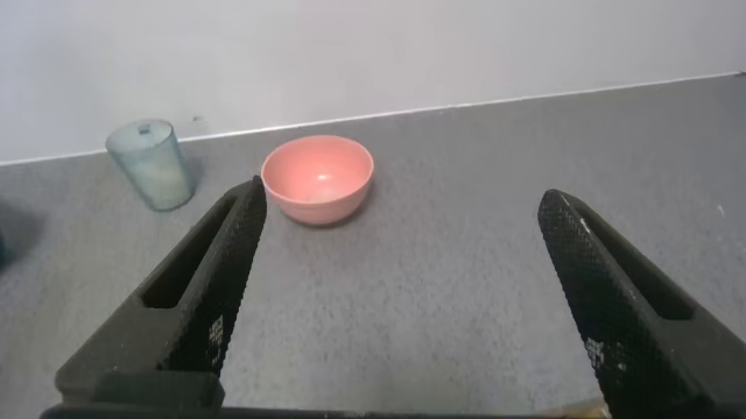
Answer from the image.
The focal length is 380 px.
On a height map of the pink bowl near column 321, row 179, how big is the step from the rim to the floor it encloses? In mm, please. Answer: About 63 millimetres.
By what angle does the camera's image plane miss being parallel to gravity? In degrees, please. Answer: About 43°.
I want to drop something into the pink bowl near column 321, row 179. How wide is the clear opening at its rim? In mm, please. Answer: About 141 millimetres.
